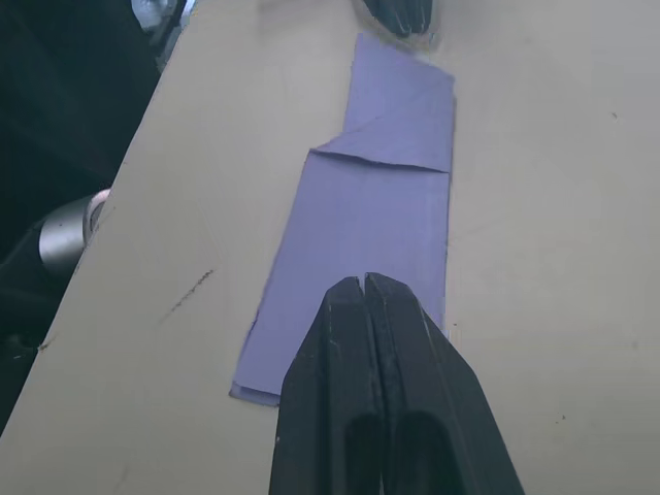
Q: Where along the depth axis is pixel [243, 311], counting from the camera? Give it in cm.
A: about 10.6cm
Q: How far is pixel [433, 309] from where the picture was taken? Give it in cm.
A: about 10.3cm
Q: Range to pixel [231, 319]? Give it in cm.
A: about 10.5cm
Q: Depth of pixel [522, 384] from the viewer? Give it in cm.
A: about 9.2cm
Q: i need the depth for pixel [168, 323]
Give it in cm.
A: about 10.7cm
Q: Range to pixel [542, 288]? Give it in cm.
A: about 10.3cm
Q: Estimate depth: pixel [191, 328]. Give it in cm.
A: about 10.5cm
